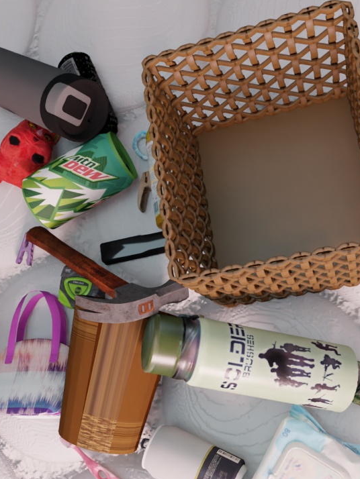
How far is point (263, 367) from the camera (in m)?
0.644
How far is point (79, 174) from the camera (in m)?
0.809
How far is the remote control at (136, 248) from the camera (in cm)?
83.4
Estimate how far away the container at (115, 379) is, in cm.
75.9
